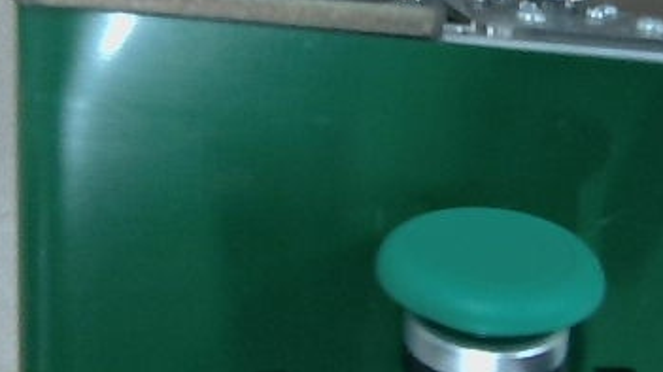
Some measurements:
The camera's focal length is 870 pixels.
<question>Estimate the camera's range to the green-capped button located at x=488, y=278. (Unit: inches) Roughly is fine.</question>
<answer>Approximately 6 inches.</answer>
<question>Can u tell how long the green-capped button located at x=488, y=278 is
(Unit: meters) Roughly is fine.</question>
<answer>My estimate is 0.04 meters.</answer>
